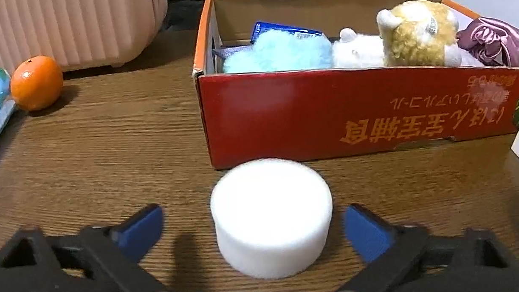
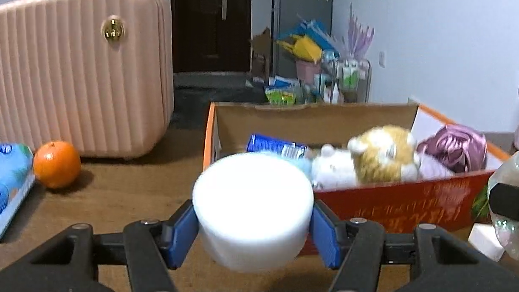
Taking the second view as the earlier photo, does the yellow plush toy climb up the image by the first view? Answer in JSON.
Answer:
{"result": "yes"}
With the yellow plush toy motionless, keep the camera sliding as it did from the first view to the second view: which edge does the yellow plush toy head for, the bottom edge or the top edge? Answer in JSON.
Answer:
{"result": "the bottom edge"}
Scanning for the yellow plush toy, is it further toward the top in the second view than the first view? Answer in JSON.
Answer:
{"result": "no"}
